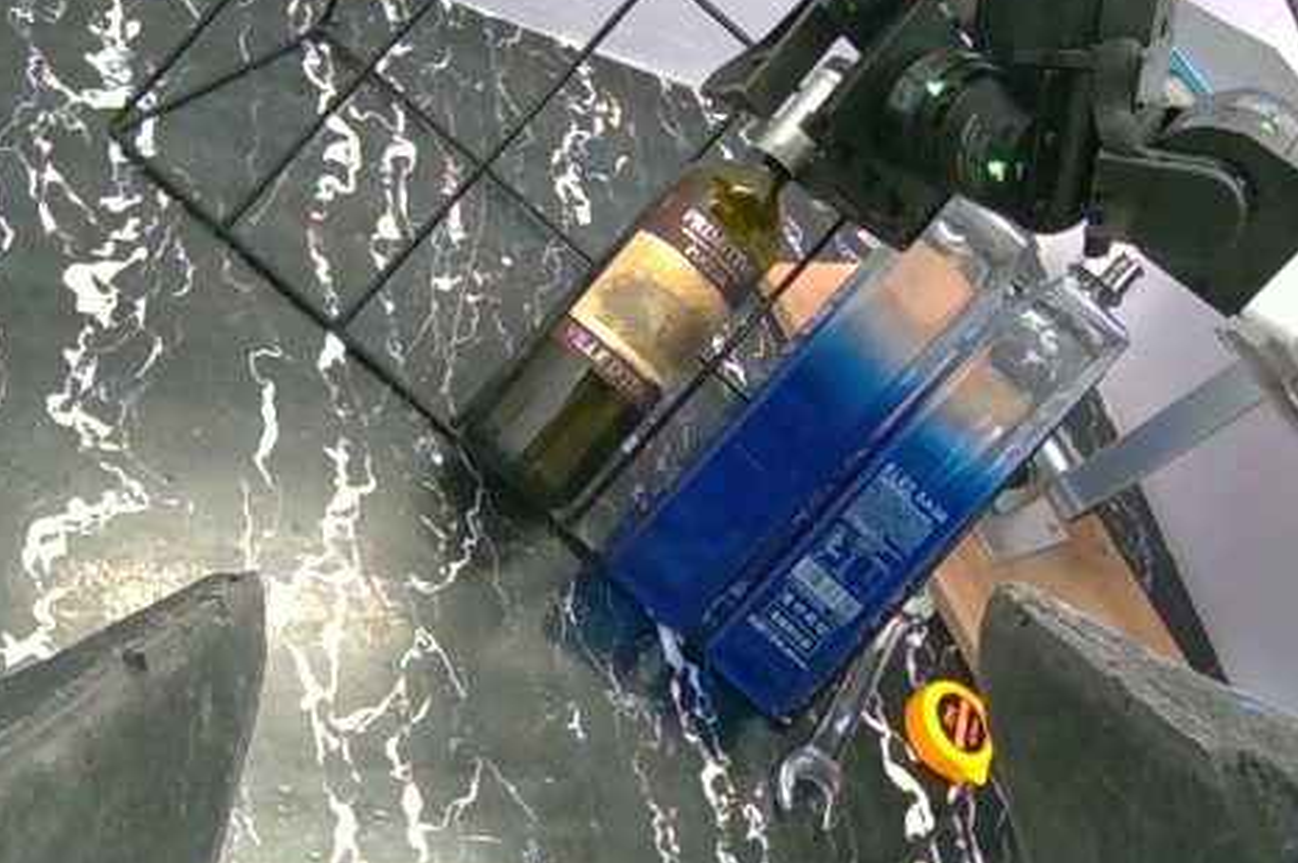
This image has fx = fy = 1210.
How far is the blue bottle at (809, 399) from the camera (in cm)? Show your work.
Actual span ≈ 6.3 cm
Edges: (777, 369), (865, 450)
Span in pixels = √((865 − 777)² + (450 − 369)²) = 120 px
Distance from the camera = focal length × actual span ÷ span in pixels = 1210 × 6.3 ÷ 120 = 63.5 cm
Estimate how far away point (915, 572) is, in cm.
63.2
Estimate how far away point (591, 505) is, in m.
0.70
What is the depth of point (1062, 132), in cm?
45.8
